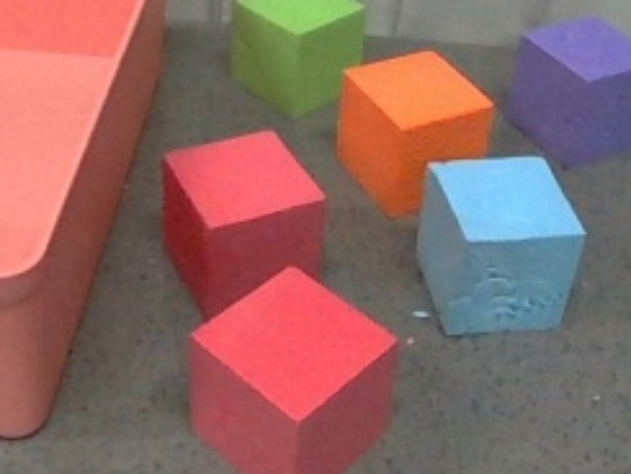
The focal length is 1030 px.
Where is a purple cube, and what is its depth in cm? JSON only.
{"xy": [583, 81], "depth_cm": 57.7}
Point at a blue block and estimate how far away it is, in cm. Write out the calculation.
Pixel: (498, 246)
Edge pixels: (495, 158), (506, 330)
Apparent span = sqrt((506 - 495)^2 + (330 - 158)^2) = 172 px
Real span: about 8.3 cm
Depth = focal length * real span / apparent span = 1030 * 8.3 / 172 = 49.7 cm
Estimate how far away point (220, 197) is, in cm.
47.0
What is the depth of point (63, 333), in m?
0.434
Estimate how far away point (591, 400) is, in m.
0.460
